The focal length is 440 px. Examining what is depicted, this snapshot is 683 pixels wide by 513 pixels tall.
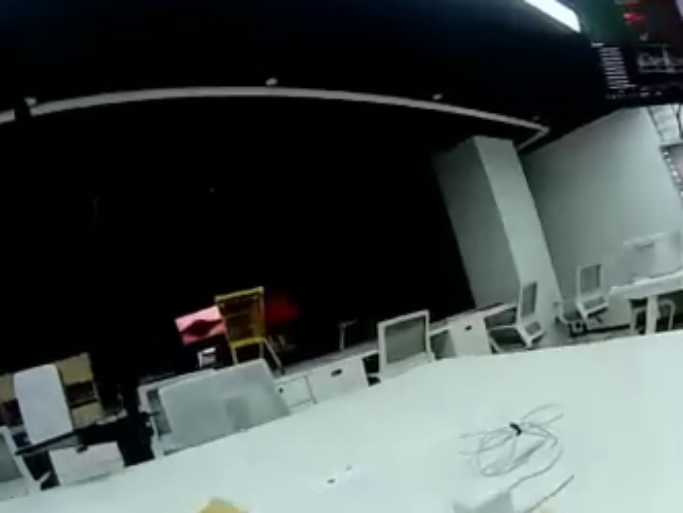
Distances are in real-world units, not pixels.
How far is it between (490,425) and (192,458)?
25.57 inches

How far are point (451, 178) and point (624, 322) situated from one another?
245.1cm

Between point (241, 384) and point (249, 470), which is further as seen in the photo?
point (241, 384)

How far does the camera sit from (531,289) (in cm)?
352.3

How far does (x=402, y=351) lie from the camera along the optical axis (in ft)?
9.432

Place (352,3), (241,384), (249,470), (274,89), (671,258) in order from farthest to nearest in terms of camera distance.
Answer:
(274,89) → (352,3) → (671,258) → (241,384) → (249,470)

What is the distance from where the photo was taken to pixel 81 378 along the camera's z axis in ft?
8.536

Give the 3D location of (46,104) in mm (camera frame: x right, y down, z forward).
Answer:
(-1795, -982, 2081)

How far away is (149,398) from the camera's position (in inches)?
73.59

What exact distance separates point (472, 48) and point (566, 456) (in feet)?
11.901

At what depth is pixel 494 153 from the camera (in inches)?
177.50

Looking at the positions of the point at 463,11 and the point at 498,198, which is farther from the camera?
the point at 498,198

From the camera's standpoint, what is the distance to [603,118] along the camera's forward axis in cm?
402.2

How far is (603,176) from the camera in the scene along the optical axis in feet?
13.462

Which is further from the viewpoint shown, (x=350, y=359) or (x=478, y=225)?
(x=478, y=225)

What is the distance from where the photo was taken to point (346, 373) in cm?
262.0

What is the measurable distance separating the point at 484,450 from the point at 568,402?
0.169 metres

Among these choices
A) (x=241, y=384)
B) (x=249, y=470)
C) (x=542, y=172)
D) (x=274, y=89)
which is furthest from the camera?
(x=542, y=172)

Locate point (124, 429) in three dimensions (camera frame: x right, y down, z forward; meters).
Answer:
(-0.570, 0.422, 0.954)

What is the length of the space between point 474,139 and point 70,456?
4.531 metres

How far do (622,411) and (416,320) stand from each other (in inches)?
98.48

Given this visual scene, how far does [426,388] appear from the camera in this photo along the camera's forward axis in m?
0.960

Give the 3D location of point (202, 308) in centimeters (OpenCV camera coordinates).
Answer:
(-129.1, 45.0, 386.8)
